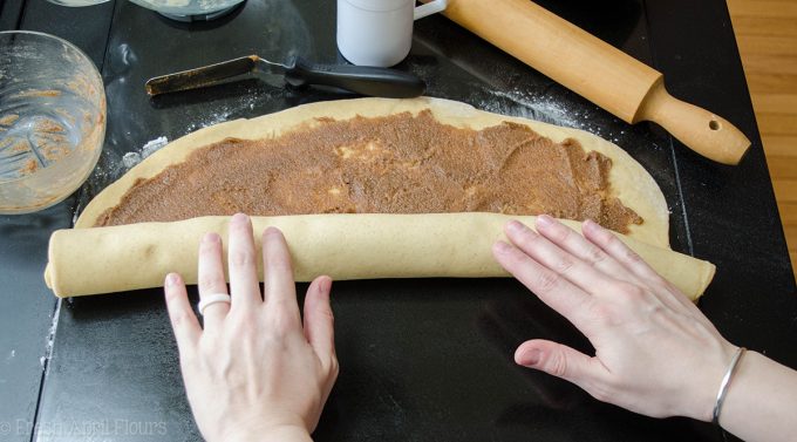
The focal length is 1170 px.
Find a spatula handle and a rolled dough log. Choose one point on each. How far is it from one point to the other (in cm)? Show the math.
Spatula handle: pixel (356, 79), depth ≈ 97.3 cm
Rolled dough log: pixel (318, 251), depth ≈ 87.6 cm
Gap in the image plane ≈ 14.3 cm
Depth gap = 97.3 - 87.6 = 9.7 cm
Distance = √(gap in the image plane² + depth gap²) = √(14.3² + 9.7²) = 17.3 cm
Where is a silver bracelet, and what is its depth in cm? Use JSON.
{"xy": [727, 383], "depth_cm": 80.5}
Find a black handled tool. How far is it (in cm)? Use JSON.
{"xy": [295, 76], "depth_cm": 98.7}
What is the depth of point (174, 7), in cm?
101.5
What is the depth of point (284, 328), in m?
0.804
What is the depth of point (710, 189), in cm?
98.2
